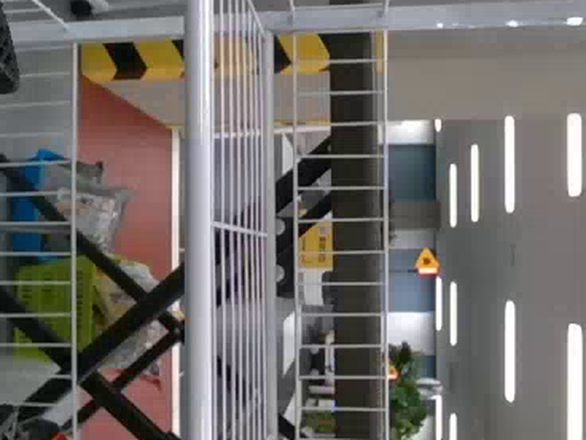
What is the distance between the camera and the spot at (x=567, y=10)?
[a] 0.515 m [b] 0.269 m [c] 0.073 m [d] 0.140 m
[a]
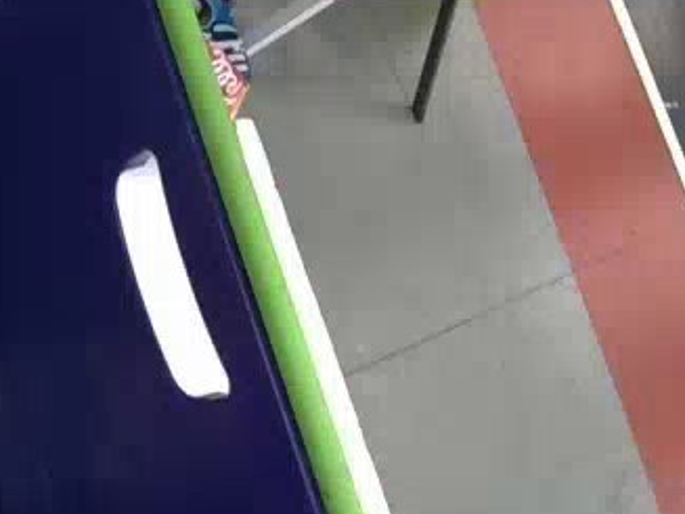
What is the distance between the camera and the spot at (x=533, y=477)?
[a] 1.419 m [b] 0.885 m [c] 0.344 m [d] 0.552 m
[a]
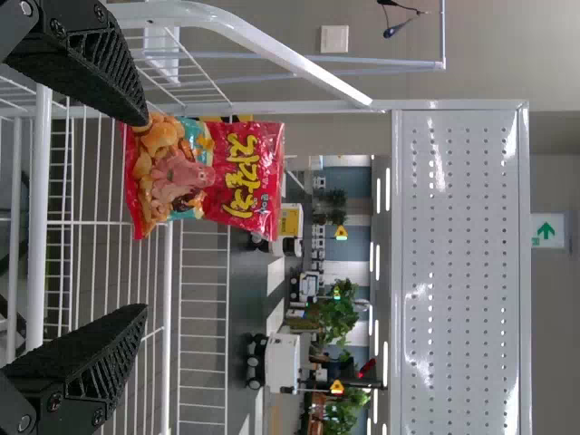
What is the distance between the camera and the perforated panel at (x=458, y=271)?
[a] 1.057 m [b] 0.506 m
[b]
